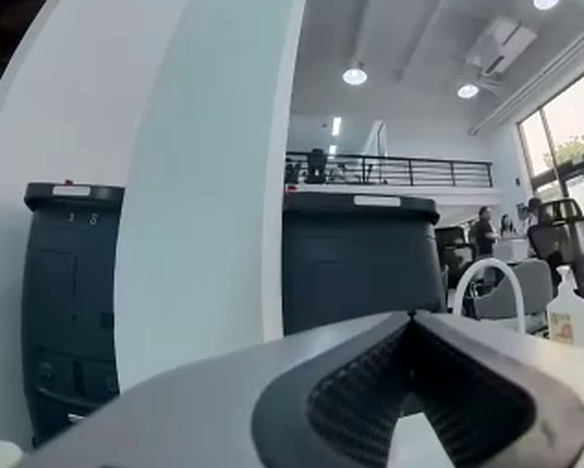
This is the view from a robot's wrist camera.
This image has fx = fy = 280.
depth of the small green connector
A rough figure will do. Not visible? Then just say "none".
none
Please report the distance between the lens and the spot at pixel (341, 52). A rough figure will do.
4.7 metres
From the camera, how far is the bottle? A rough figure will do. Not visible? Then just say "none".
0.4 metres
